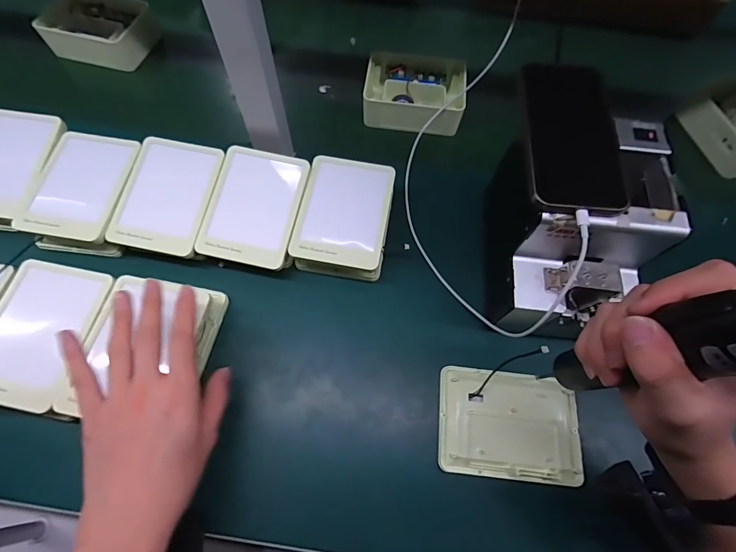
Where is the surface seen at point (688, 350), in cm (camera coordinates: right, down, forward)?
(16.4, 3.8, 19.2)

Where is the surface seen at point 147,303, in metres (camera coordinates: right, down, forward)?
(-0.191, 0.023, 0.326)

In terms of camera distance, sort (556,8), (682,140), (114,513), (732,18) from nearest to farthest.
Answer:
(114,513) < (682,140) < (556,8) < (732,18)

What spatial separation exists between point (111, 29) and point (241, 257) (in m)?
0.474

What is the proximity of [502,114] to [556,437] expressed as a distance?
37.9cm

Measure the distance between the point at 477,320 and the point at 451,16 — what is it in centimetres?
59.8

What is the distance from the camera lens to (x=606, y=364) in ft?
0.806

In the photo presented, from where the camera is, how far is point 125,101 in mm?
625

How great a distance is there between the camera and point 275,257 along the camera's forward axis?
1.357 ft

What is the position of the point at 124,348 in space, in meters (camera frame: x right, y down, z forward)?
(-0.196, 0.059, 0.303)

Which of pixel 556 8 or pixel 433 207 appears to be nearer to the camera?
pixel 433 207

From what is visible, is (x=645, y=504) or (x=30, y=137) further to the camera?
(x=30, y=137)

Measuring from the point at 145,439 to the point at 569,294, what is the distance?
36.7 cm

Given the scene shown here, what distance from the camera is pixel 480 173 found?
52.6 cm

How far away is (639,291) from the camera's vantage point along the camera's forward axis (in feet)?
0.732

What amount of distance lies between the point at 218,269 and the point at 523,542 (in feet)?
1.357

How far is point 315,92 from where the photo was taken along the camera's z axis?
1.902 ft

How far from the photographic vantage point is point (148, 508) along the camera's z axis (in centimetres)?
25.5

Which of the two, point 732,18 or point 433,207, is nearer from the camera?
point 433,207

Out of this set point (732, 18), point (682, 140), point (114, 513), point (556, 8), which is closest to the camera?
point (114, 513)

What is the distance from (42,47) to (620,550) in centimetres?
96.7

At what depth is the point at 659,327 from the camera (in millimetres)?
201

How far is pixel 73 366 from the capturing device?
292 millimetres
